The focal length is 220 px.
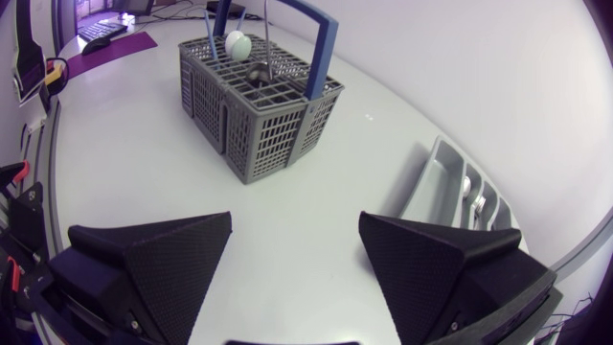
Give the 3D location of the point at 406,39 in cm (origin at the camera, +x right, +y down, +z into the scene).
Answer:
(34.6, -38.8, 55.1)

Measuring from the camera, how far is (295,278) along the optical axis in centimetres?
21.1

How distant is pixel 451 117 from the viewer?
55.9 cm

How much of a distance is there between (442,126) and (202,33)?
89.5 centimetres

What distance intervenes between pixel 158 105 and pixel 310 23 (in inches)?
27.44

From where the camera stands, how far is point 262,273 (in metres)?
0.206

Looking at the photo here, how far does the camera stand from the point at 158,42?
0.525 meters

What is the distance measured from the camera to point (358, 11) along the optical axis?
1.989ft

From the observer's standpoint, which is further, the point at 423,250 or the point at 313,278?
the point at 313,278

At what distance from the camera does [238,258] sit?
0.688ft

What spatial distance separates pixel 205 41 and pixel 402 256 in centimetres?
35.4

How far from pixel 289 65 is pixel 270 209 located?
190mm

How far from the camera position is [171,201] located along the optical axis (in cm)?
22.9

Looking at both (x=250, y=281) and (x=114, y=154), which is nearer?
(x=250, y=281)

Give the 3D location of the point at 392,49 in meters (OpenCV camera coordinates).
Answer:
(0.311, -0.370, 0.601)

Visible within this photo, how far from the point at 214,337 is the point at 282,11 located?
1079 millimetres

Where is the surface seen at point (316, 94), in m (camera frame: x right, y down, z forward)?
(0.020, -0.071, 0.221)

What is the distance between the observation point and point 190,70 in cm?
26.0

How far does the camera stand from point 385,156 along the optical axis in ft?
1.304

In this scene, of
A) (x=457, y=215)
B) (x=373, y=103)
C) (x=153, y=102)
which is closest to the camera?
(x=457, y=215)

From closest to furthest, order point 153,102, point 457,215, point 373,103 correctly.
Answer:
point 457,215, point 153,102, point 373,103

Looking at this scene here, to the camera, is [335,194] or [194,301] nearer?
[194,301]

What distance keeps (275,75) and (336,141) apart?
0.186 metres
